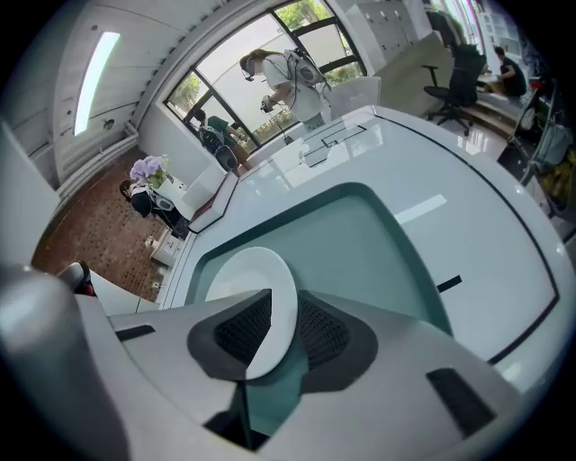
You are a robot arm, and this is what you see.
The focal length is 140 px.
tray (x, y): x=361, y=239
